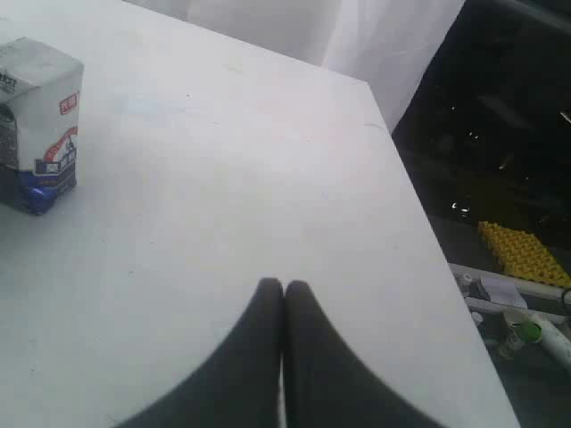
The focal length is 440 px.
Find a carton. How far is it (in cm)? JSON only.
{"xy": [40, 78], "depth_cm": 26.0}
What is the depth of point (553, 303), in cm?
124.9
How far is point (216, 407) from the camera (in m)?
0.062
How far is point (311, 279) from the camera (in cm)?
35.6
